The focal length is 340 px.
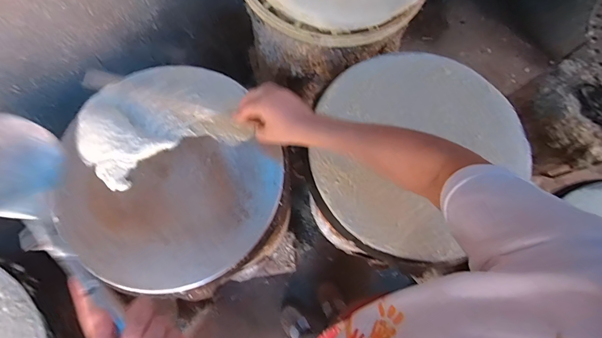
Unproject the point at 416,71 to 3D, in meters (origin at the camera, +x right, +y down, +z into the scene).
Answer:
(0.212, -0.180, 0.633)

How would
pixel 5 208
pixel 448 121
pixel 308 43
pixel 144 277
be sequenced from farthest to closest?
pixel 308 43
pixel 448 121
pixel 144 277
pixel 5 208

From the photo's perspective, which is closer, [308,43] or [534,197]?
[534,197]

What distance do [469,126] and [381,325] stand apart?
0.412 m

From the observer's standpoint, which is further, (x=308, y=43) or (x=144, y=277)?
(x=308, y=43)

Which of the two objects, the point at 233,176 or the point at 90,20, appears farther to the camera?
the point at 90,20

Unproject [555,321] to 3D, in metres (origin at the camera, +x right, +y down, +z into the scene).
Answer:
(0.153, 0.092, 0.207)

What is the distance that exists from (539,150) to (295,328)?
997 mm

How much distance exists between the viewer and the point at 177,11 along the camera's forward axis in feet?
3.157

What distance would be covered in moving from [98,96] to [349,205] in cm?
47.2

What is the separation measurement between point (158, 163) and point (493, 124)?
0.574m

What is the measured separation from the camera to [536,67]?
1.614 m

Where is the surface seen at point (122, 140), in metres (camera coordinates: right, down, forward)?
(-0.291, -0.046, 0.560)

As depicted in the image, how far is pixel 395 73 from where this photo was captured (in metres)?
0.628

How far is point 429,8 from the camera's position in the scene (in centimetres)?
169.8

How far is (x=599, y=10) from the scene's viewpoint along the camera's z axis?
70.0cm

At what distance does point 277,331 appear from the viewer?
1376 millimetres

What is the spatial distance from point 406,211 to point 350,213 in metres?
0.090

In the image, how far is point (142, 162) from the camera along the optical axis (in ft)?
1.846

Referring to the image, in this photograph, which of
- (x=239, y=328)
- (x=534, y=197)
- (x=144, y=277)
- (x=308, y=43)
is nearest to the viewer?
(x=534, y=197)

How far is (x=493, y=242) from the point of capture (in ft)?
0.910

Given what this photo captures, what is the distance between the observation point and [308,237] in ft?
4.604

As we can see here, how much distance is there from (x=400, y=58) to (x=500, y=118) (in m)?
0.207
